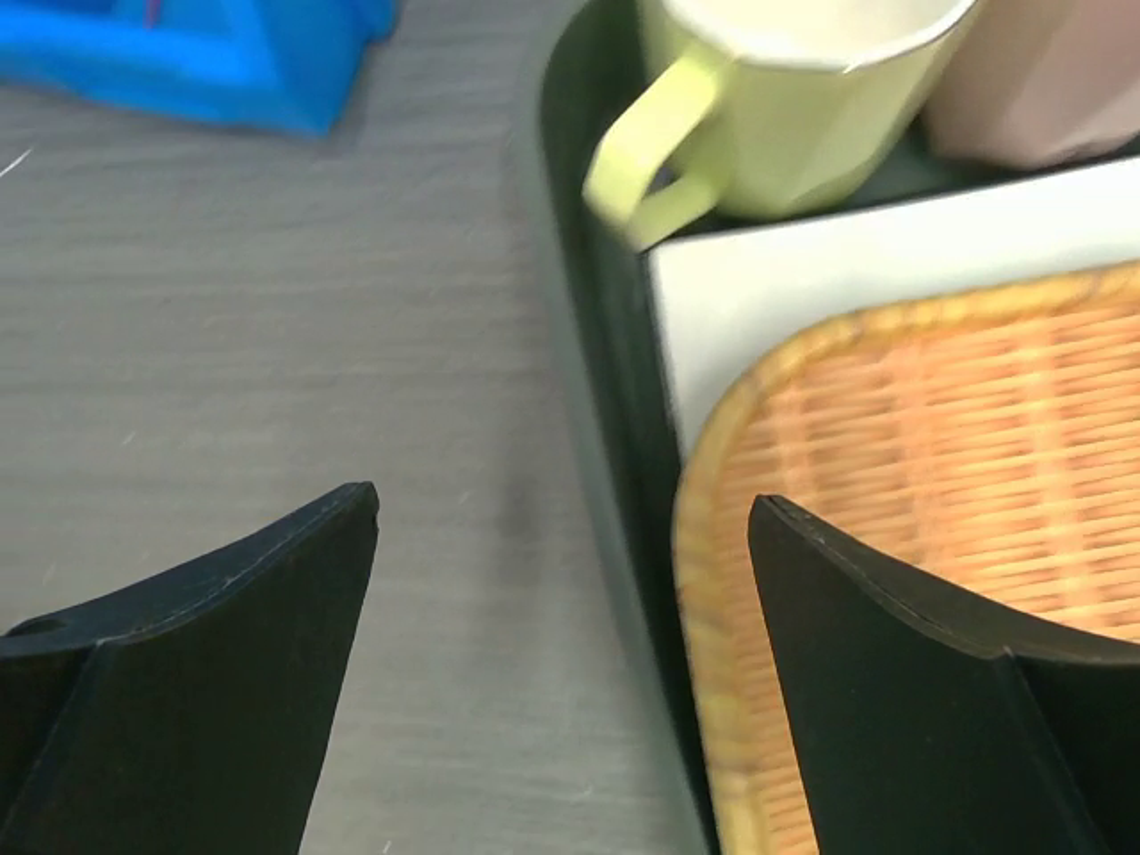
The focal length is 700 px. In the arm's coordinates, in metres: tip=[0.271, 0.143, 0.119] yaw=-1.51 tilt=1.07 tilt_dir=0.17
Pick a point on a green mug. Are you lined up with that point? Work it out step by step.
Green mug: pixel (782, 125)
Spot straight below the gripper: (592, 521)
Gap right in the image ≈ 0.053 m
Gap up in the image ≈ 0.096 m
Image right, in the arm's axes = (cos(yaw), sin(yaw)) = (cos(-1.51), sin(-1.51)) = (0.061, -0.998)
Image up, in the arm's axes = (-sin(yaw), cos(yaw)) = (0.998, 0.061)
Move = gap right × image right + gap up × image up = 0.053 × (0.061, -0.998) + 0.096 × (0.998, 0.061) = (0.099, -0.047) m
New position = tip + move = (0.271, 0.143) + (0.099, -0.047) = (0.370, 0.096) m
Length of the move = √(0.099² + (-0.047)²) = 0.110 m
Lined up (within 0.02 m)? 0.110 ≥ 0.02, so no
